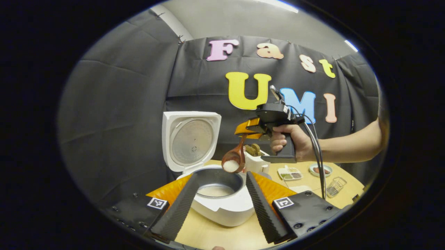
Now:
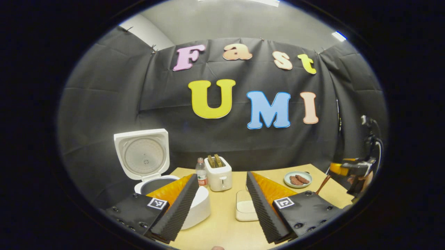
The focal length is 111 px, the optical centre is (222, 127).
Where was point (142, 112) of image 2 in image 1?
[170, 99]
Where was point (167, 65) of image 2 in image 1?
[199, 55]
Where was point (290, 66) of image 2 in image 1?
[314, 69]
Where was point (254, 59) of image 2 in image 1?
[284, 59]
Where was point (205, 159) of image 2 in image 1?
[244, 149]
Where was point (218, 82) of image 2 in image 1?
[255, 76]
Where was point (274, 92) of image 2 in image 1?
[302, 91]
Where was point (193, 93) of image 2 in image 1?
[230, 83]
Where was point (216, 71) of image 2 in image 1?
[251, 66]
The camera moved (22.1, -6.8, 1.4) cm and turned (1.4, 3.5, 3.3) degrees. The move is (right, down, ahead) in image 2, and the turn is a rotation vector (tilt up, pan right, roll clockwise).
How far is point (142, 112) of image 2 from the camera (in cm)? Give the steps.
Same point in image 1: (170, 99)
Lens distortion: too large to triangulate
Depth by eye ≈ 83.3 cm
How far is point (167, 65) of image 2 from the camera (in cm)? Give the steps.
Same point in image 1: (199, 55)
Lens distortion: too large to triangulate
Depth by eye ≈ 80.2 cm
